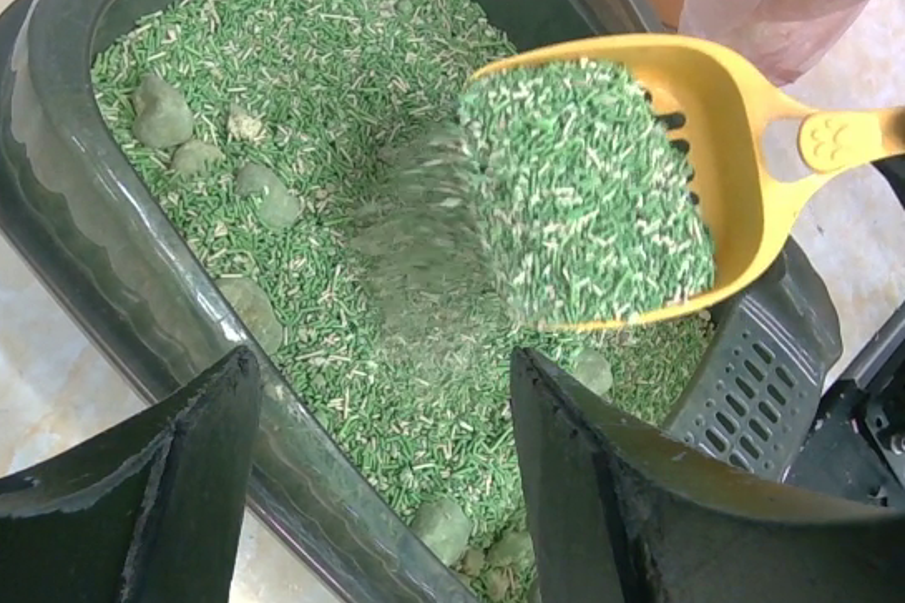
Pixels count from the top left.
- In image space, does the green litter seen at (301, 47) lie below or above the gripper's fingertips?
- Above.
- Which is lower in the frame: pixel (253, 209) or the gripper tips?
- The gripper tips.
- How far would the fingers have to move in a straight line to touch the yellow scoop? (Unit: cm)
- 17.1 centimetres.
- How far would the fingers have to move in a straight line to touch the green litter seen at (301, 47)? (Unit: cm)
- 20.3 centimetres.
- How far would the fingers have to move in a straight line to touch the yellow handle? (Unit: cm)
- 18.4 centimetres.
